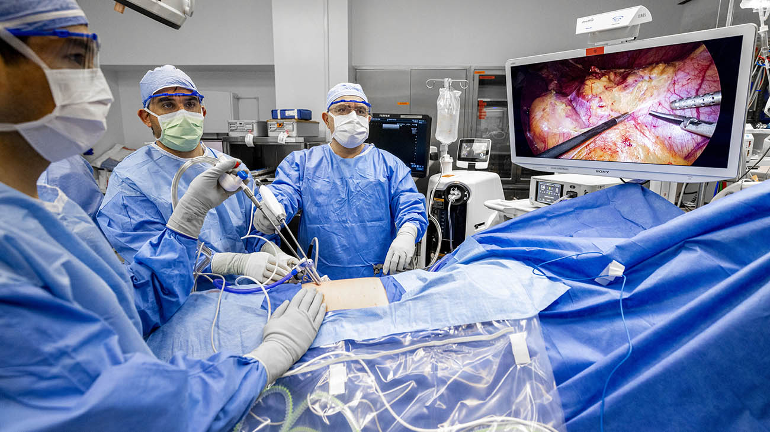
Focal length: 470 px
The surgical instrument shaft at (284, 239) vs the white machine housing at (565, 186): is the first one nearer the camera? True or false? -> True
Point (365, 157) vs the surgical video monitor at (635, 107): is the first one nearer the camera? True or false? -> False
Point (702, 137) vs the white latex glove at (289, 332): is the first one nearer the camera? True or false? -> False
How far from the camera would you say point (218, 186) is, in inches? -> 42.3 in
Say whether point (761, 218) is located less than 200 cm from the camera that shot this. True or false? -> True
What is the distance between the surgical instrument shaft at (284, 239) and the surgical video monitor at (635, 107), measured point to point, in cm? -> 103.3 cm
